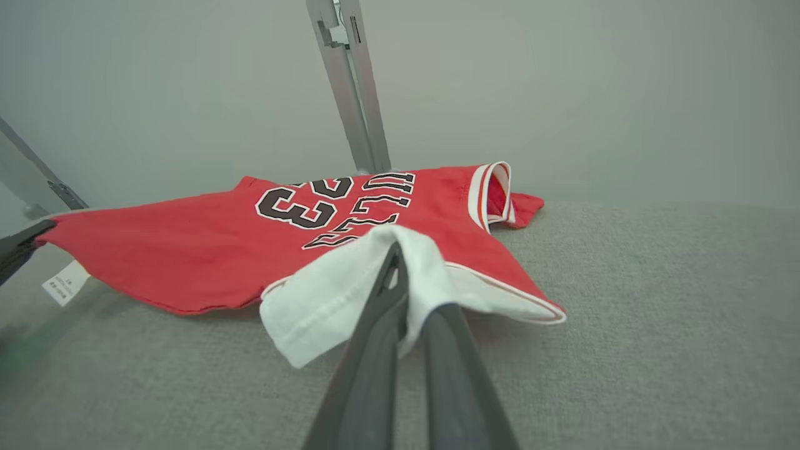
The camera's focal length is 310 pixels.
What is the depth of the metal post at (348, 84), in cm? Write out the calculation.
Actual size ≈ 7.6 cm
Endpoints: (331, 88), (374, 80)
Apparent size = √((374 - 331)² + (88 - 80)²) = 44 px
Depth = focal length · actual size / apparent size = 310 · 7.6 / 44 = 53.5 cm
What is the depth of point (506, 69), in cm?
44.4
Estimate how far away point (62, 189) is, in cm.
89.0
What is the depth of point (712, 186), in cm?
48.4
